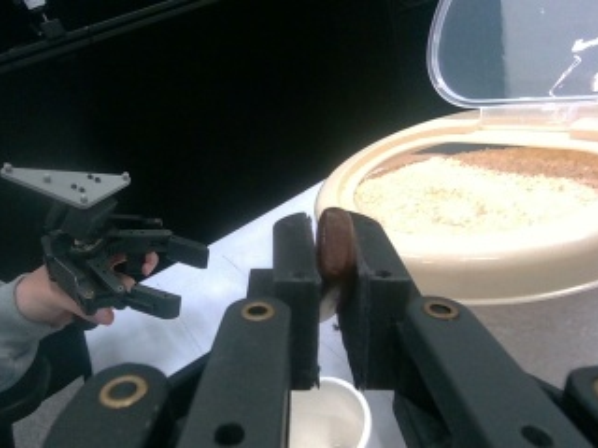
**Given 15 cm, is the spot at (496, 200) nearer the camera than that? (Y/N)**
N

**In this picture, how far from the camera is the spot at (486, 21)? Roughly is fine.**
29 cm

**Along the viewing direction, how far away is the spot at (563, 344)? Roughly is fine.**
20 cm

**Estimate the true distance between the spot at (486, 21) and the spot at (90, 140). Roughly is fine.**
102 cm

